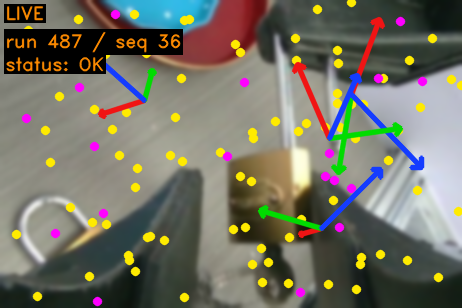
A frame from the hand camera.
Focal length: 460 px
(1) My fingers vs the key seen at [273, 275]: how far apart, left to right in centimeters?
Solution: right: 0.5 cm
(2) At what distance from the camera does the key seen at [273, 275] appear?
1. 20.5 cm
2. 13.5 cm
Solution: 2
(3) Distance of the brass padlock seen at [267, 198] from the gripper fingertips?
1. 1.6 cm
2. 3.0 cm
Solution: 1
